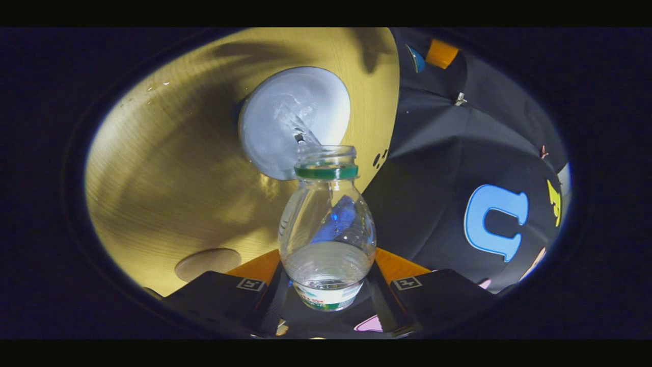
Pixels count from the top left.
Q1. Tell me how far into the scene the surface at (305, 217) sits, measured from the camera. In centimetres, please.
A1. 9.1 cm from the camera.

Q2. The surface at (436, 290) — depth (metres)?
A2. 0.059 m or so.

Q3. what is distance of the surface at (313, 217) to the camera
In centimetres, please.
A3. The camera is 9.0 cm from the surface at (313, 217).

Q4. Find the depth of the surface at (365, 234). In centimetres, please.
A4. Looks like 9.5 cm.

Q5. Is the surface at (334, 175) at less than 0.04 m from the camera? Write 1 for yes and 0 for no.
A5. 0

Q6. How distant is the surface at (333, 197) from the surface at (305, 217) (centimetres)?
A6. It comes to 2.0 cm.

